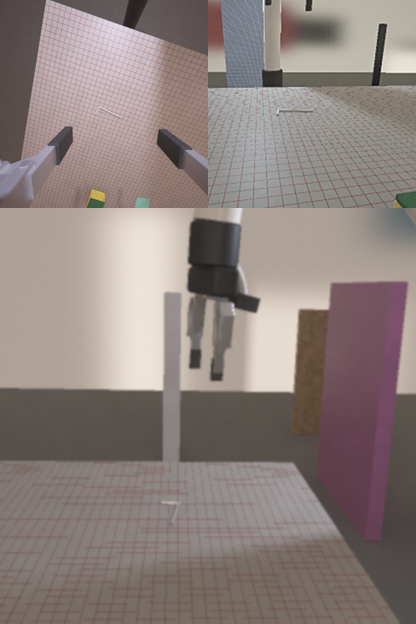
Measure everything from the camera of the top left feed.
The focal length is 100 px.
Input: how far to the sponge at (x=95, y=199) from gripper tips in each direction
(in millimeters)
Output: left: 44, down: 367, forward: 205
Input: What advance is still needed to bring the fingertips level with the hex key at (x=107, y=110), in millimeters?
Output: 220
